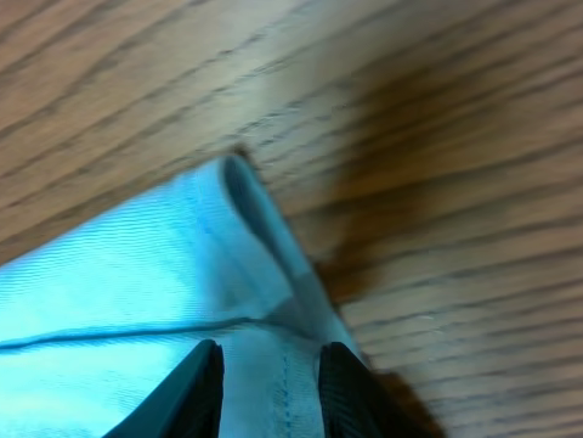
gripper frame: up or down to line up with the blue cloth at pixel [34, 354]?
down
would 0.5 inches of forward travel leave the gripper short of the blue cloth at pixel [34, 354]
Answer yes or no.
Yes
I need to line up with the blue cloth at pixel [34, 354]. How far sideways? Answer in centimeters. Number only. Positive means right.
-7.8
